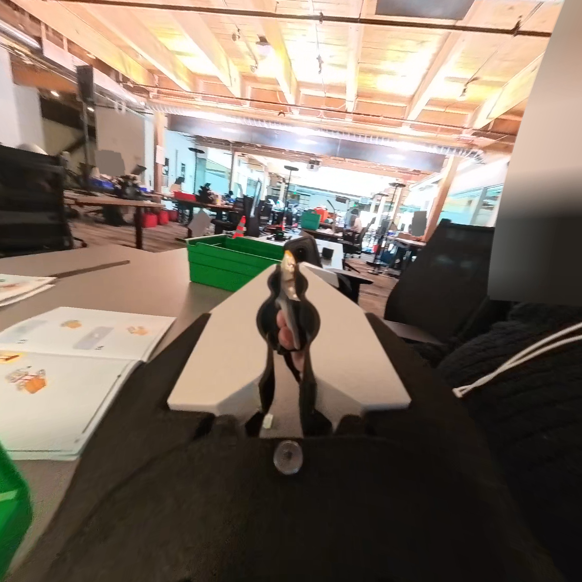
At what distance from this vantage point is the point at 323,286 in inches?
4.39

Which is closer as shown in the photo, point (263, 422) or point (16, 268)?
point (263, 422)

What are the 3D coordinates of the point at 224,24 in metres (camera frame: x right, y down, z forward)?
(-1.023, -4.097, 3.753)

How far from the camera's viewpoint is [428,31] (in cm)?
316.5

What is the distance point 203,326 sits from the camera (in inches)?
3.51

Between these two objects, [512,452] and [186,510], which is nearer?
[186,510]

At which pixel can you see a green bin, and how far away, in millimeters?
[233,264], 560 millimeters

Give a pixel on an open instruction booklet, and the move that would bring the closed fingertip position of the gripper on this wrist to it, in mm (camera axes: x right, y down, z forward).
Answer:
(78, 343), offset (-267, 81, 155)

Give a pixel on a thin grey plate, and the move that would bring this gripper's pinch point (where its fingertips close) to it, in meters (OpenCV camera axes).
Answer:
(290, 318), offset (0.000, 0.037, 0.045)

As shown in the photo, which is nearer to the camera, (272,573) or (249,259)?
(272,573)

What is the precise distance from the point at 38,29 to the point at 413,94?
6640 mm

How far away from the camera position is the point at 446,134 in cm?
485.4

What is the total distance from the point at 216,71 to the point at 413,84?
11.602 ft

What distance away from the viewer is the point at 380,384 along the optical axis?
0.069m

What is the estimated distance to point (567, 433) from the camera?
5.11 inches

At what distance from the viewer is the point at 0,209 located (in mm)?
1505

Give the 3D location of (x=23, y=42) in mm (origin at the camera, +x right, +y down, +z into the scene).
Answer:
(-4261, -3953, 3885)

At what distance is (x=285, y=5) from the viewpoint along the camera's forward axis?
2.925 m

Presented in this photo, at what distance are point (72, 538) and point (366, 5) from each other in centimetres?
422.0

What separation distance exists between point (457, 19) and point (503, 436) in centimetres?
314.4
